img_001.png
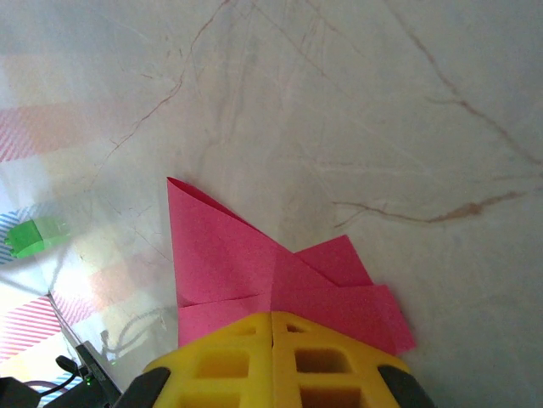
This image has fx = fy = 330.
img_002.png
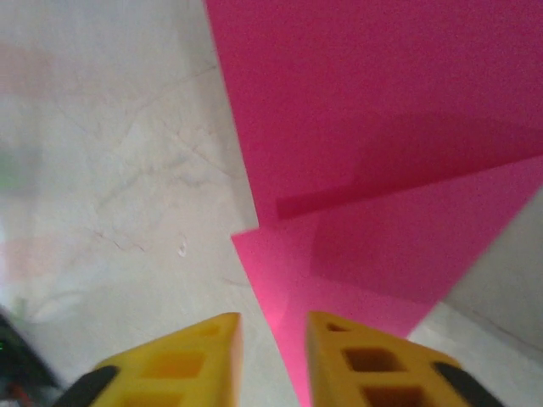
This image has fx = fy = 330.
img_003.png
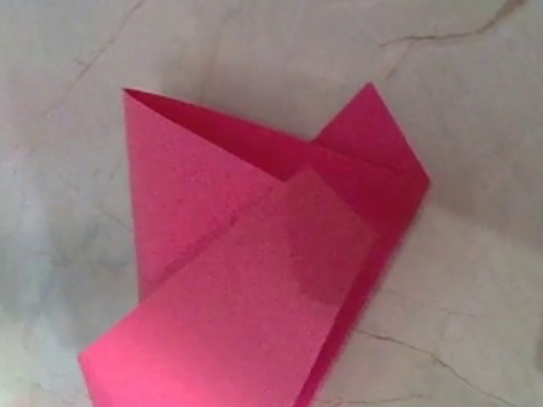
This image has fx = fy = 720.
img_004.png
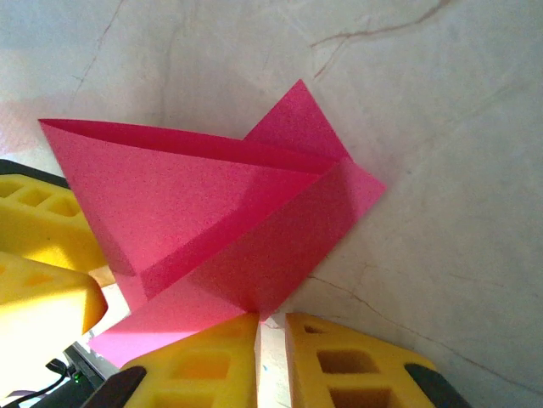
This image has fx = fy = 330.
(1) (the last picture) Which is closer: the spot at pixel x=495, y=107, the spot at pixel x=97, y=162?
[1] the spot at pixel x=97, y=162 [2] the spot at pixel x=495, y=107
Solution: 2
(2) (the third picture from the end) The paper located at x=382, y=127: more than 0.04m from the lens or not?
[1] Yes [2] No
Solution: 1
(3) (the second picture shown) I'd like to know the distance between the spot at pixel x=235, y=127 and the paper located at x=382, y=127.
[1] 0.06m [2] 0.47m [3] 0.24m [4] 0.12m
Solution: 1
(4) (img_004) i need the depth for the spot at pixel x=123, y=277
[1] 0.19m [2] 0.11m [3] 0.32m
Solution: 2
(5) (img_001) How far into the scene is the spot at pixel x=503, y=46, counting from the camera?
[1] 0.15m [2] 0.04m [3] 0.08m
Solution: 2
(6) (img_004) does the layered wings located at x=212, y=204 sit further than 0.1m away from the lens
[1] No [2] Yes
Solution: 1
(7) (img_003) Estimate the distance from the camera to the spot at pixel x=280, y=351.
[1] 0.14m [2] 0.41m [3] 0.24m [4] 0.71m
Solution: 1
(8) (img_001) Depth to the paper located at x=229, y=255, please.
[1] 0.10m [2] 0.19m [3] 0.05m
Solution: 1
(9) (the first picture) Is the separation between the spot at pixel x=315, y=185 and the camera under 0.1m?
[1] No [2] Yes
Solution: 2
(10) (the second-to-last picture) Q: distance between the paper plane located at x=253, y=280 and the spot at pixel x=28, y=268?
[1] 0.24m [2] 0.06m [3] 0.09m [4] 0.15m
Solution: 4
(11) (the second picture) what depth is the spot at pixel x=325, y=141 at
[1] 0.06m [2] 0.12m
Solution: 2
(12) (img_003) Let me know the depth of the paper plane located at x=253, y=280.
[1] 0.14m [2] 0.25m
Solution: 1
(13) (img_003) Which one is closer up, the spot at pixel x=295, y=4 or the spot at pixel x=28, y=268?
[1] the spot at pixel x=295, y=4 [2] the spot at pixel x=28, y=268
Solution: 1
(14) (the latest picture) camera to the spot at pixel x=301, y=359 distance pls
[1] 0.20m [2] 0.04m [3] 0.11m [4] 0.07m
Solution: 4
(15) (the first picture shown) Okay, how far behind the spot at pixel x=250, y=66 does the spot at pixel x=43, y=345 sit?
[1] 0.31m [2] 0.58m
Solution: 2
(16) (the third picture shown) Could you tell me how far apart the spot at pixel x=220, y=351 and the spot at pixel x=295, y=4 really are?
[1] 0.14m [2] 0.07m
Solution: 2
